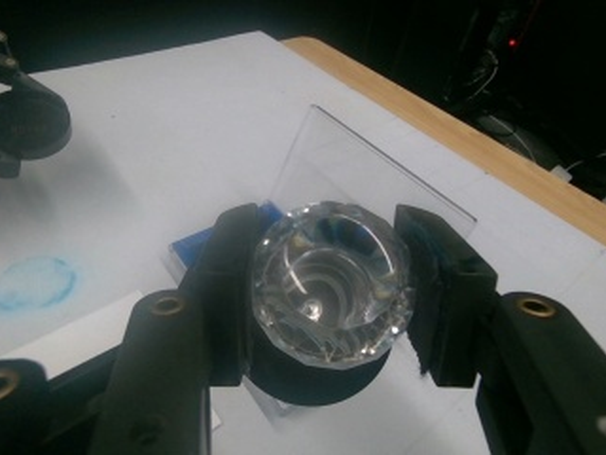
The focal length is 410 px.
Under 1 inch from the camera, the spot at (x=343, y=239)?
No.
Under 7 inches from the camera, the spot at (x=436, y=141)?
No.
Under 100 inches from the camera, the spot at (x=485, y=57)?
Yes.
Under 40 inches from the camera, the spot at (x=461, y=76)?
No.
Under 23 inches from the camera, the spot at (x=404, y=400)?
Yes.
Under 9 inches from the camera, the spot at (x=76, y=72)?
No.
What's the camera depth reading for the spot at (x=216, y=165), in inches? Roughly is fine.
15 inches.
